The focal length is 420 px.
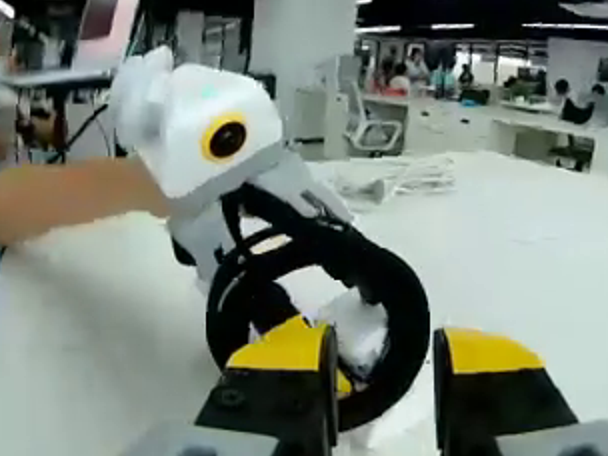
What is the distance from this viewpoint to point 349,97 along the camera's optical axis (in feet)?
12.501

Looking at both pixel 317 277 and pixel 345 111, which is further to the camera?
pixel 345 111

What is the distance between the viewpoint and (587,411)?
0.516 ft

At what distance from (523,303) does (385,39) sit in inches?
226.10

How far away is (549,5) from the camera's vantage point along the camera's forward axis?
13.056 ft

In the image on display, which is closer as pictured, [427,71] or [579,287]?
[579,287]

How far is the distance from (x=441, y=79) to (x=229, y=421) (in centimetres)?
539.6

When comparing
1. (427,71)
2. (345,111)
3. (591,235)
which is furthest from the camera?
(427,71)

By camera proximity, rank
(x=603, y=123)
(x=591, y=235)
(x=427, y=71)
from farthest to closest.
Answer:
(x=427, y=71)
(x=603, y=123)
(x=591, y=235)

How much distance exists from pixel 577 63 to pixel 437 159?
16.151ft

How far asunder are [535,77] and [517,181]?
489.9 cm

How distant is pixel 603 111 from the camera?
8.347ft

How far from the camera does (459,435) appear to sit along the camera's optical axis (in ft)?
0.222

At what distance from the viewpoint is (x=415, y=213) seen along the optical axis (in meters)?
0.444

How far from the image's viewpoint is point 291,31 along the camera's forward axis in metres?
5.039

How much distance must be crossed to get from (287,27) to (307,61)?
52.9 centimetres

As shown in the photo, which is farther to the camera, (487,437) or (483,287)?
(483,287)

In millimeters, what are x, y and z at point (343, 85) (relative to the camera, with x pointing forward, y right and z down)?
(3964, 365, -1397)

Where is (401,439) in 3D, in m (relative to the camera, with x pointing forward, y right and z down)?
(0.160, 0.036, 0.091)

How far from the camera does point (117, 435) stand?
14.9cm

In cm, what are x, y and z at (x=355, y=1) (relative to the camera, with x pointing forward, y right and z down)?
(522.3, 63.2, -312.8)

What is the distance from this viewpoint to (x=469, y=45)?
4.732 meters

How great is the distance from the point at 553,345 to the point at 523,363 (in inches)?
6.37
